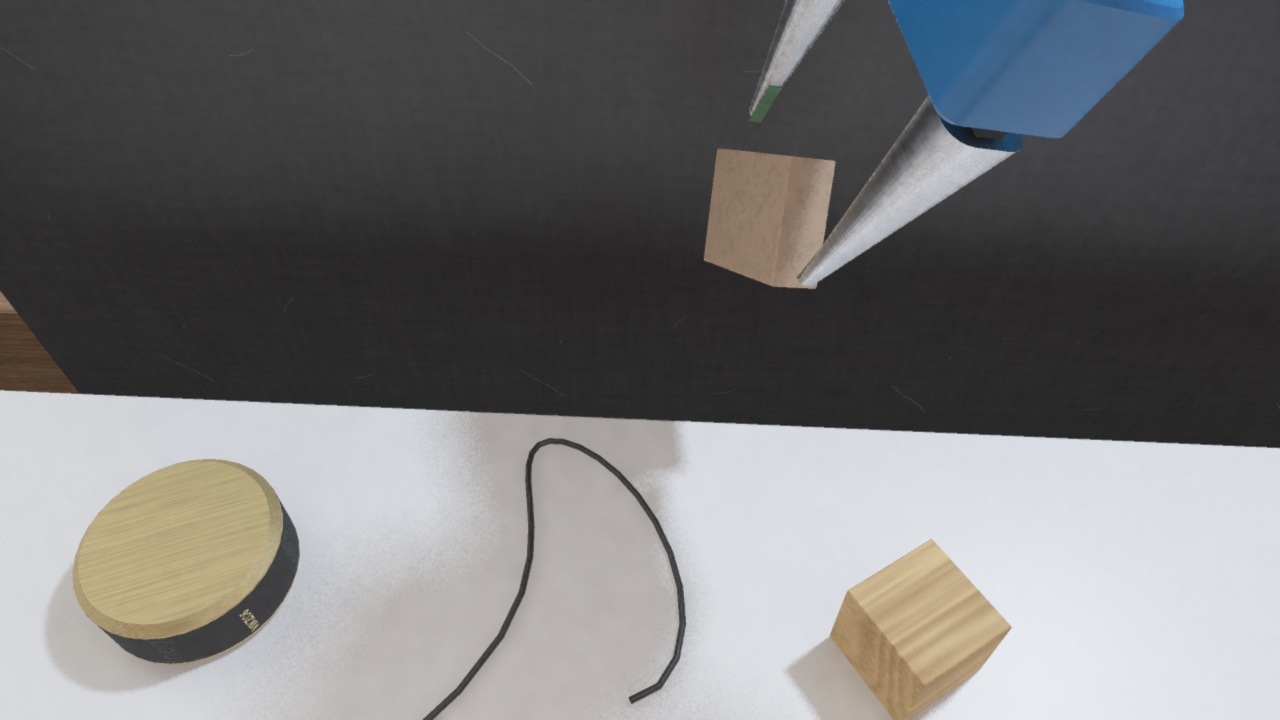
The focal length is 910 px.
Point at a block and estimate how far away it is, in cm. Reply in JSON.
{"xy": [917, 630], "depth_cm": 34.9}
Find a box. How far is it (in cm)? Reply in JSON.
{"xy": [767, 214], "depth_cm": 38.3}
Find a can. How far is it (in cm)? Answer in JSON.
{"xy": [187, 561], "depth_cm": 37.8}
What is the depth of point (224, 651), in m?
0.385
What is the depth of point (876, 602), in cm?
35.6
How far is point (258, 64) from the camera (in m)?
0.451
